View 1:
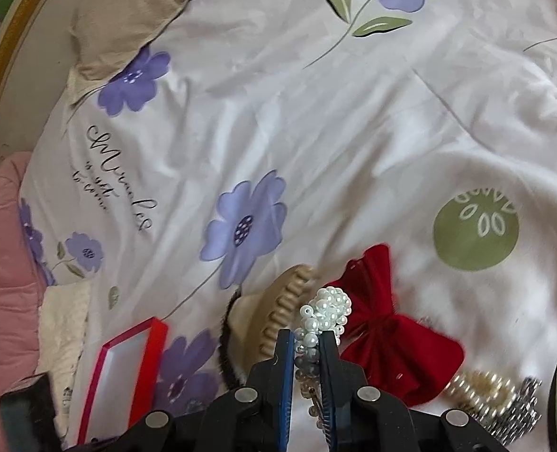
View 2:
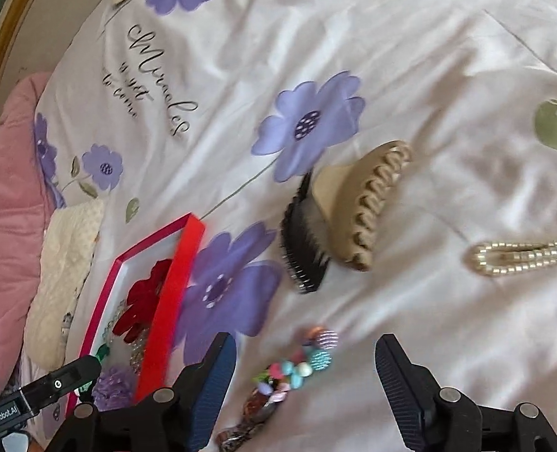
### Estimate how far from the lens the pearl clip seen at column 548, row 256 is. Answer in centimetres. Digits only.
11.1

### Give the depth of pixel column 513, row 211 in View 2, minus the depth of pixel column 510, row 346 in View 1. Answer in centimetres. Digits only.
2.4

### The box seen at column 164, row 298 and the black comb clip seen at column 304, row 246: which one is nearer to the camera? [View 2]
black comb clip

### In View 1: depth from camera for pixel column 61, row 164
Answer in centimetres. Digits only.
52.6

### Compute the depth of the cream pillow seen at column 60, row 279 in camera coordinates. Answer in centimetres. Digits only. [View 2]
55.8

